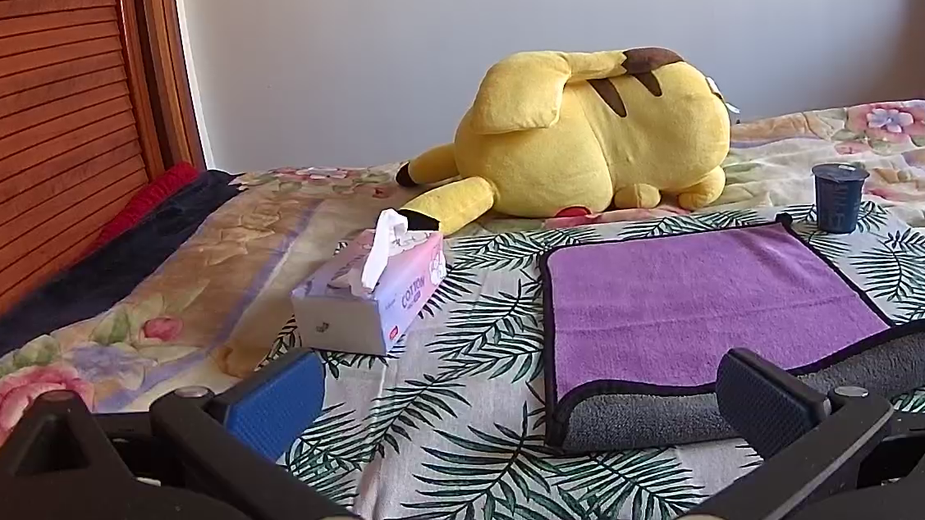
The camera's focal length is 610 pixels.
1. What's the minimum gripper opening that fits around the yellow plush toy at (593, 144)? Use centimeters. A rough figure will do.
about 21 centimeters
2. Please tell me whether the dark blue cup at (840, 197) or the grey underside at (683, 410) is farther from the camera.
the dark blue cup
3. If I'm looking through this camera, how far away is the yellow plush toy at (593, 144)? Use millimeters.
about 788 millimeters
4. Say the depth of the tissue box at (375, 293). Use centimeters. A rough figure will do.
about 47 centimeters
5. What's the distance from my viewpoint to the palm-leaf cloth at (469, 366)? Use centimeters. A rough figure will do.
about 44 centimeters
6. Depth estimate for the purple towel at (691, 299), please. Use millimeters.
about 509 millimeters
